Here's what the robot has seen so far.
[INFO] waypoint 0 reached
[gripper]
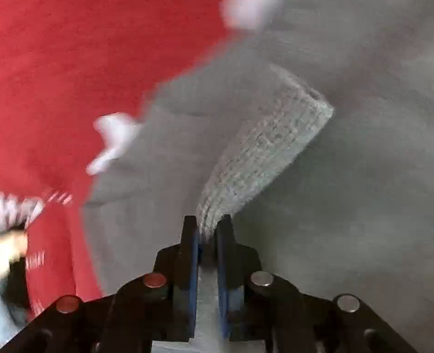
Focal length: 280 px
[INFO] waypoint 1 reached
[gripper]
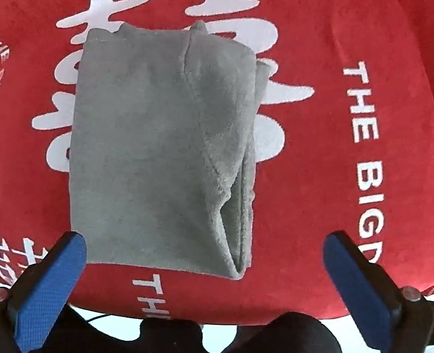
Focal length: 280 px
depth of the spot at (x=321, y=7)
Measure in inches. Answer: 12.8
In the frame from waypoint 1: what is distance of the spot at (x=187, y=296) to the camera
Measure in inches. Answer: 13.2
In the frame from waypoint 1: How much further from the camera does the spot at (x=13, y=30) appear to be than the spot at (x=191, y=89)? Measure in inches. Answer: 4.4
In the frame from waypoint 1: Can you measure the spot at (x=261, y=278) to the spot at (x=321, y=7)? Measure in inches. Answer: 14.3
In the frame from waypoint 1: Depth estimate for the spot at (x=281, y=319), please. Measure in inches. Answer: 12.7
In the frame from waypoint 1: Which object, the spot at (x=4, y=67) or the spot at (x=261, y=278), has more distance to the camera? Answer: spot at (x=4, y=67)
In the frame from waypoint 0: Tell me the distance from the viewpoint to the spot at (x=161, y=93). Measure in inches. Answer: 10.2
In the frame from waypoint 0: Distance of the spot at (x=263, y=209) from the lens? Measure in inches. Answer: 6.5
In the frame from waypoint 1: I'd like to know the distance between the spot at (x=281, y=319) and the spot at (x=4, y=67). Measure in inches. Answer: 26.2
